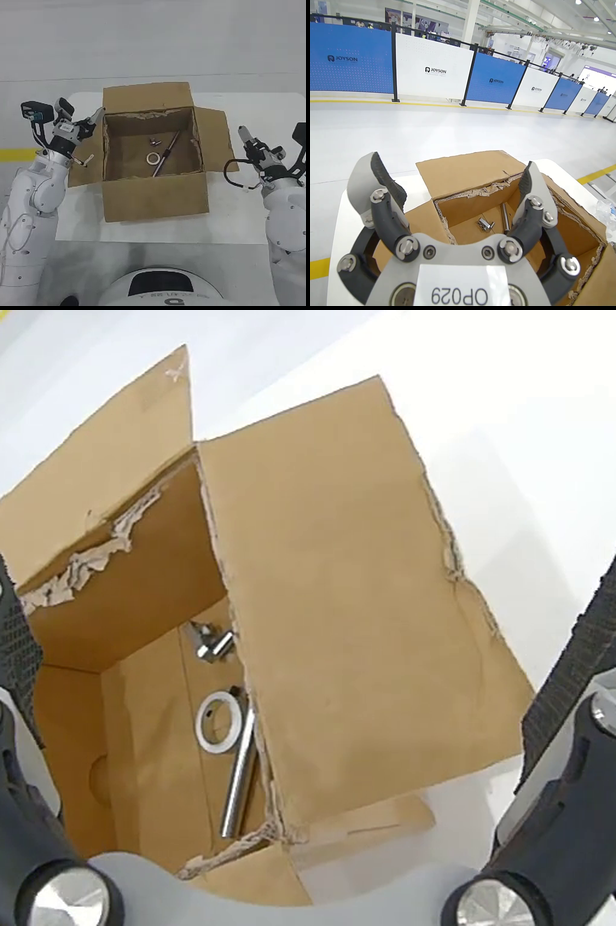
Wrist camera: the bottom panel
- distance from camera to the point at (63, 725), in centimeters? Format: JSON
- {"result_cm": 54}
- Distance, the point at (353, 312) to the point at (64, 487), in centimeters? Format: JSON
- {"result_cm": 114}
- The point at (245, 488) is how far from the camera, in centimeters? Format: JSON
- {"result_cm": 33}
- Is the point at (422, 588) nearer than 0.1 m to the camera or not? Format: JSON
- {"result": false}
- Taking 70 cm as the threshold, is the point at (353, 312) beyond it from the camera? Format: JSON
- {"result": true}
